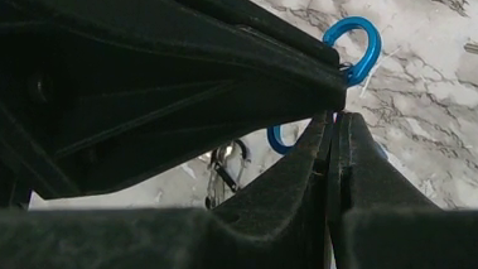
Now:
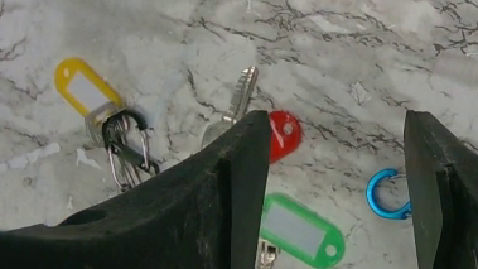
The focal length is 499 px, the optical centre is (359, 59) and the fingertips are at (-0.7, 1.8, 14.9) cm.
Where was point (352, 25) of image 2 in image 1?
[438, 135]
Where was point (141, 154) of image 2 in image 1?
[233, 178]
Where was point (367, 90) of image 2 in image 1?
[435, 189]
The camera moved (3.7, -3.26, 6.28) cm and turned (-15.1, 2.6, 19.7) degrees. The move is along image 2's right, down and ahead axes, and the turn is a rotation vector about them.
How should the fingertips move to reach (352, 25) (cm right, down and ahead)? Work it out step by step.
Match in image 1: (438, 135)
Lens distortion: small
With the camera's turn undone = (438, 135) rotated by (15.1, -2.6, -19.7) degrees = (414, -22)
Shift in x = 414 - 352 = 62 px
Pixels from centre = 414 - 359 = 55 px
Depth = (focal length * move right - pixels from centre * move ahead) / shift = (499 * 3.7 - 55 * 6.28) / 62 = (1846.3 - 345.4) / 62 = 1500.9 / 62 = 24.2 cm
Right of the camera = (x - centre x) * depth / focal length = (352 - 359) * 24.2 / 499 = -0.3 cm
Down from the camera = (y - centre y) * depth / focal length = (25 - 59) * 24.2 / 499 = -1.6 cm
Offset = (right, down, depth) - fingertips = (-0.3, -1.6, 24.2) - (-0.7, 1.8, 14.9) = (0.4, -3.4, 9.3) cm
Between the fingers? no
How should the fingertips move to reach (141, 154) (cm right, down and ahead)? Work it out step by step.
Match in image 1: (233, 178)
Lens distortion: small
With the camera's turn undone = (233, 178) rotated by (15.1, -2.6, -19.7) degrees = (239, 85)
Shift in x = 239 - 141 = 98 px
Pixels from centre = 239 - 359 = -120 px
Depth = (focal length * move right - pixels from centre * move ahead) / shift = (499 * 3.7 - (-120) * 6.28) / 98 = (1846.3 - (-753.6)) / 98 = 2599.9 / 98 = 26.5 cm
Right of the camera = (x - centre x) * depth / focal length = (141 - 359) * 26.5 / 499 = -11.6 cm
Down from the camera = (y - centre y) * depth / focal length = (154 - 59) * 26.5 / 499 = 5.0 cm
Offset = (right, down, depth) - fingertips = (-11.6, 5.0, 26.5) - (-0.7, 1.8, 14.9) = (-10.9, 3.2, 11.6) cm
Between the fingers? no
